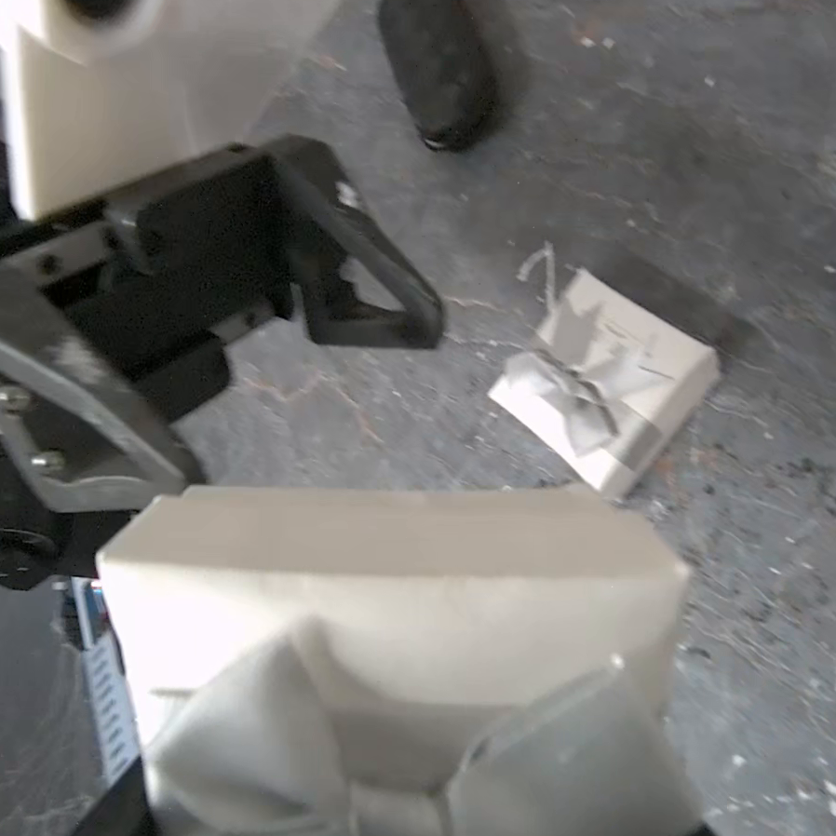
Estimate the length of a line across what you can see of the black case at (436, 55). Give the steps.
Real size ≈ 6.5 cm
Opposite edges: (393, 74), (485, 35)
Apparent size = √((485 − 393)² + (74 − 35)²) = 100 px
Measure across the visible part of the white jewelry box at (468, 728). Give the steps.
Real size ≈ 6.8 cm
Opposite edges: (138, 728), (664, 728)
Apparent size = 664 − 138 = 526 px
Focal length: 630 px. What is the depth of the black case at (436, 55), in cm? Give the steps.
Depth = focal length × real size / apparent size = 630 × 6.5 / 100 = 41.0 cm
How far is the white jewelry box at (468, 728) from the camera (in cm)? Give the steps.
Depth = focal length × real size / apparent size = 630 × 6.8 / 526 = 8.1 cm
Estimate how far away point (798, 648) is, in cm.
24.4
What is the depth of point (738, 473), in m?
0.272
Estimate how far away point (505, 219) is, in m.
0.382
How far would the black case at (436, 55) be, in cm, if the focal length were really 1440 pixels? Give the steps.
Depth = focal length × real size / apparent size = 1440 × 6.5 / 100 = 93.6 cm
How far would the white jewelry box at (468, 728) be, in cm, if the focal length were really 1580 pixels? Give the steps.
Depth = focal length × real size / apparent size = 1580 × 6.8 / 526 = 20.4 cm
